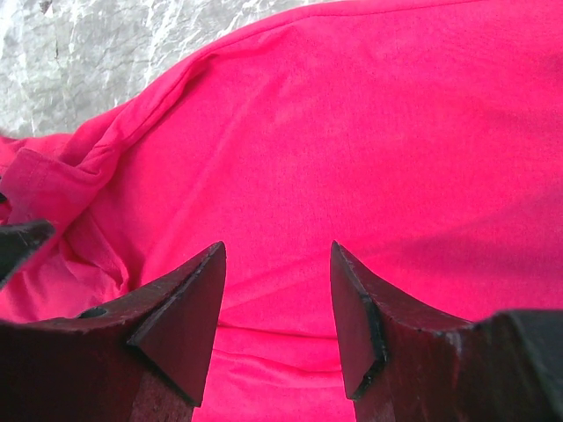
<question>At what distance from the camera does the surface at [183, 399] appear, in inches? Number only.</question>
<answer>4</answer>
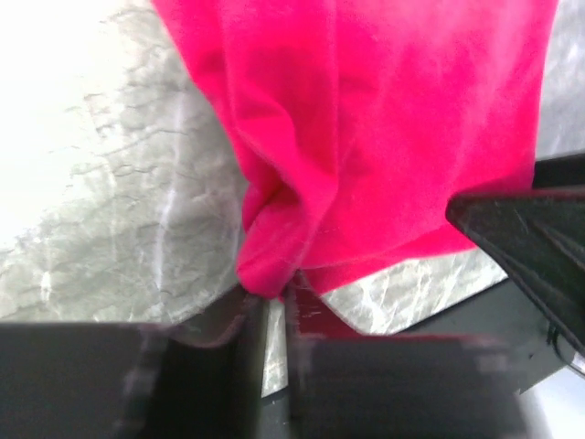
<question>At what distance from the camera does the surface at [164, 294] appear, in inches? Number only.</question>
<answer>5</answer>
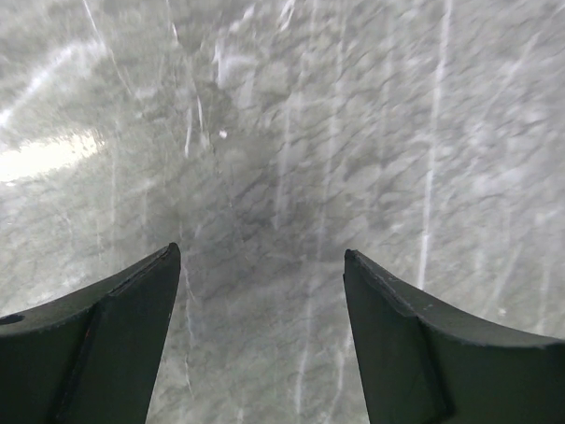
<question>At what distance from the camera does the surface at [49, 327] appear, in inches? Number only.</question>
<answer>3</answer>
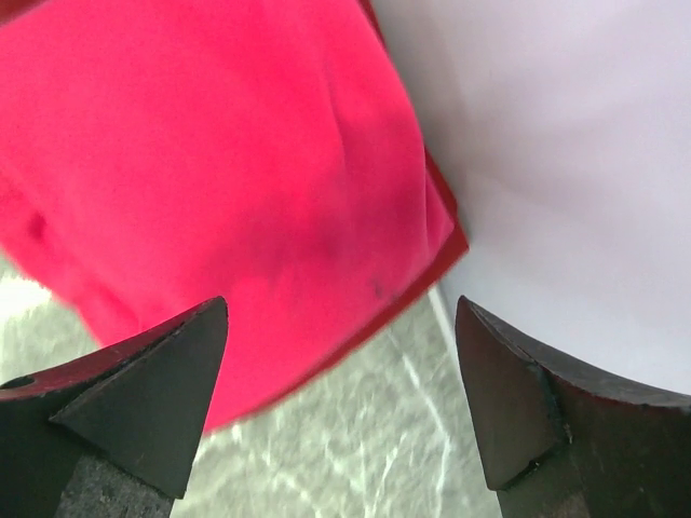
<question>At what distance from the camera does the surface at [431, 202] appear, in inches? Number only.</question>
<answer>10</answer>
